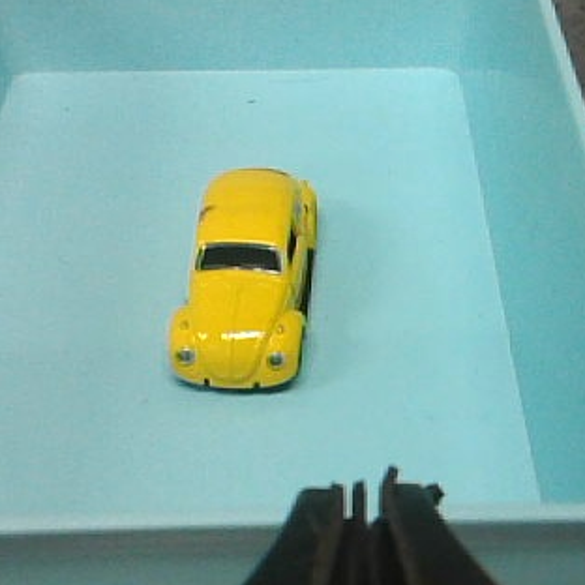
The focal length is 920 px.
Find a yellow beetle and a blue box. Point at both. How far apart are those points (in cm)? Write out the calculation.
Yellow beetle: at (239, 327), depth ≈ 31.3 cm
Blue box: at (2, 501), depth ≈ 29.7 cm
Offset in the image plane ≈ 9.2 cm
Depth offset = 31.3 - 29.7 = 1.6 cm
Distance = √(offset in the image plane² + depth offset²) = √(9.2² + 1.6²) = 9.3 cm
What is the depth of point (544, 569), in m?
0.203
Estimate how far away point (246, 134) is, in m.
0.423
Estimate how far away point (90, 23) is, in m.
0.433
